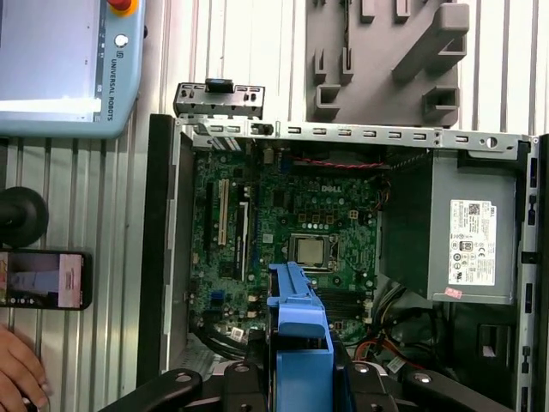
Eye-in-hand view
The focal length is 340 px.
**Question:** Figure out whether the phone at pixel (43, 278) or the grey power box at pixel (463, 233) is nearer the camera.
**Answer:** The grey power box

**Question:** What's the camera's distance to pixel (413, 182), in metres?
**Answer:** 0.359 metres

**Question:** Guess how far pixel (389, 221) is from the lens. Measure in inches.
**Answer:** 17.0 inches

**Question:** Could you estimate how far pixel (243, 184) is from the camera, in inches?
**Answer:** 17.5 inches

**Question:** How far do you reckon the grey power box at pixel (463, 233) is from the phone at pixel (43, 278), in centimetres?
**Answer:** 51.6 centimetres

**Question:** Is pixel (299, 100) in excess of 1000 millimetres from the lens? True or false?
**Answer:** False

